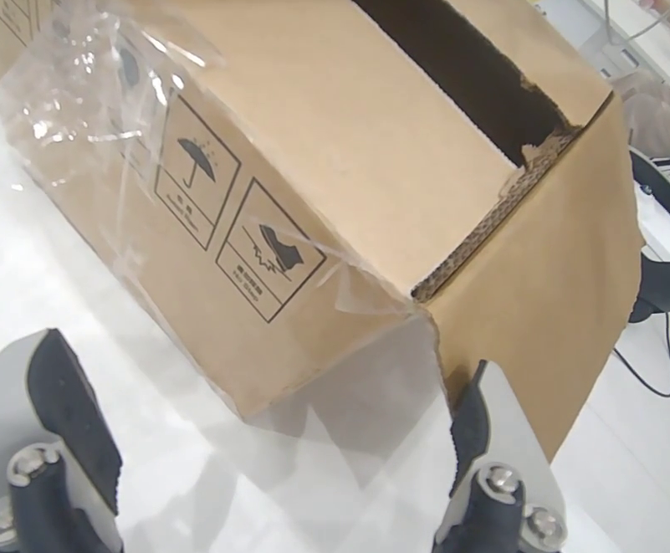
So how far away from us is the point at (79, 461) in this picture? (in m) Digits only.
0.076
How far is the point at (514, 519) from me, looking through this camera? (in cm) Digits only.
7.5
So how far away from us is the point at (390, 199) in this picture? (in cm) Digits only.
13.6
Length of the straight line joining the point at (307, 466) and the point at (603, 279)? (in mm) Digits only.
195
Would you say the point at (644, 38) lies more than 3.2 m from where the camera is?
no
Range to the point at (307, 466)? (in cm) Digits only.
23.7
